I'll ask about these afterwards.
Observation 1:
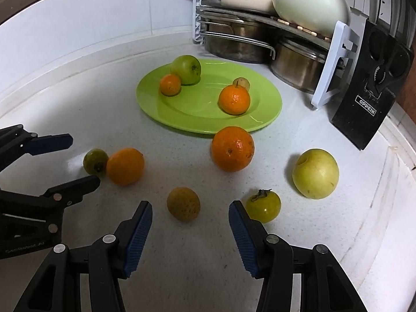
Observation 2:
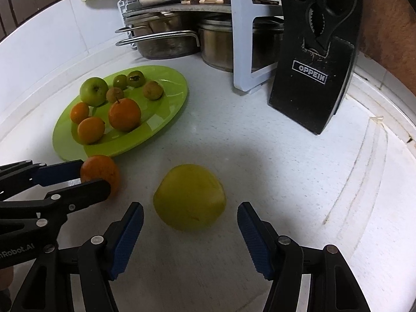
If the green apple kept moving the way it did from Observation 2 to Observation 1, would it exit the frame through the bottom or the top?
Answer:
The bottom
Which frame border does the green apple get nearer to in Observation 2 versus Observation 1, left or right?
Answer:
Left
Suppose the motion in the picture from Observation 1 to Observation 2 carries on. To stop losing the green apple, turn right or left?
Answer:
Left
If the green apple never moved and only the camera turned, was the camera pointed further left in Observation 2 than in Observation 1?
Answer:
No
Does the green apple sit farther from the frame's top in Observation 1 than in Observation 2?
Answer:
Yes
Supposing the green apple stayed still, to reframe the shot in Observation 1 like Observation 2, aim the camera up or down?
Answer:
Down
